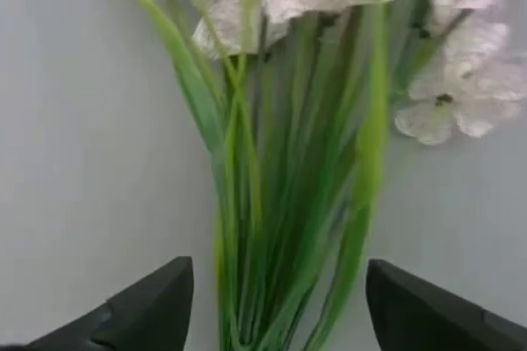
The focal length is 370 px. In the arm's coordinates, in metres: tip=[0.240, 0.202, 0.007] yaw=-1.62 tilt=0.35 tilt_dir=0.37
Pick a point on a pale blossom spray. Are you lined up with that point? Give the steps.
Pale blossom spray: pixel (280, 195)
Where the gripper would land: (284, 270)
Error right in the picture ~ -0.001 m
Error up in the picture ~ 0.022 m
Picture right, in the arm's axes = (cos(yaw), sin(yaw)) = (cos(-1.62), sin(-1.62)) = (-0.049, -0.999)
Picture up, in the arm's axes = (-sin(yaw), cos(yaw)) = (0.999, -0.049)
Move = error right * picture right + error up * picture up = -0.001 * (-0.049, -0.999) + 0.022 * (0.999, -0.049) = (0.022, 0.000) m
Target = tip + move = (0.240, 0.202) + (0.022, 0.000) = (0.262, 0.202) m
Distance to move = sqrt(0.022**2 + 0.000**2) = 0.022 m
Lined up (within 0.02 m)? 0.022 >= 0.02, so no
